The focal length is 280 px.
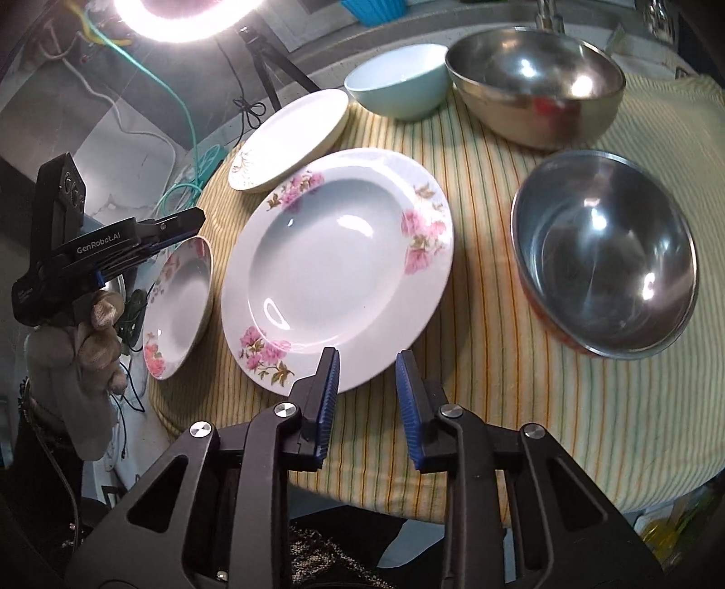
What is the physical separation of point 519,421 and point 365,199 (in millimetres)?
181

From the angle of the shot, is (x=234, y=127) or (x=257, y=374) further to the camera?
(x=234, y=127)

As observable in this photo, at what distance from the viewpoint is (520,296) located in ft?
0.48

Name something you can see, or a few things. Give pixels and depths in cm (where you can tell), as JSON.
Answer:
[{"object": "flat white plate", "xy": [290, 141], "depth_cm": 32.8}, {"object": "large steel bowl", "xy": [535, 77]}, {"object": "pale blue bowl", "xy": [399, 86], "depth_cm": 21.6}]

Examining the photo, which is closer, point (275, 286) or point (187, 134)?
point (275, 286)

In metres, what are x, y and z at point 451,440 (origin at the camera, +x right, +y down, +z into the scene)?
(0.024, 0.041, 0.067)

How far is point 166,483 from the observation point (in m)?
0.04

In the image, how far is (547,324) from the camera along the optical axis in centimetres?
13.1

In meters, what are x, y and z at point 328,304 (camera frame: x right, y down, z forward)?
(-0.024, 0.009, 0.189)

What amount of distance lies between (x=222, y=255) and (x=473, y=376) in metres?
0.28

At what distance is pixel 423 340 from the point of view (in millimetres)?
163

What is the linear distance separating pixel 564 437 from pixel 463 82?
245mm

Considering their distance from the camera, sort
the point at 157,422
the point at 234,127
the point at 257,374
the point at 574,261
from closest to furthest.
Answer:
the point at 574,261
the point at 257,374
the point at 157,422
the point at 234,127

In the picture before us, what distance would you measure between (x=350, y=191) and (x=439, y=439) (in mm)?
193

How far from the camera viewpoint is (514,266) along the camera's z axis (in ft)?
0.50

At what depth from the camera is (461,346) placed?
15.1 centimetres

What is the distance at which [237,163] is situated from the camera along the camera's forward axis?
1.124 feet

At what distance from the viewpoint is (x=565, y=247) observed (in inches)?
5.51
